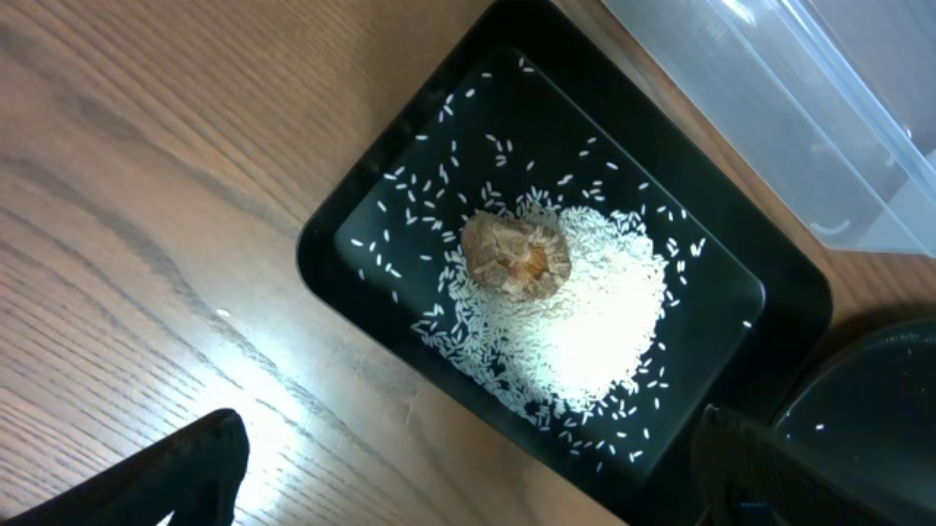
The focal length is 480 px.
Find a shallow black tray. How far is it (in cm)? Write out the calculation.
Location: (563, 103)
Edges: (394, 120), (772, 410)
Size in the image = sqrt((772 - 394)**2 + (410 - 120)**2) = 476 px
Real size ~ 28.2 cm
Distance from the camera = focal length * real size / size in the image = 480 * 28.2 / 476 = 28.4 cm
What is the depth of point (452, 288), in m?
0.270
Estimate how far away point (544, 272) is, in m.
0.266
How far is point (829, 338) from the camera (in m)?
0.338
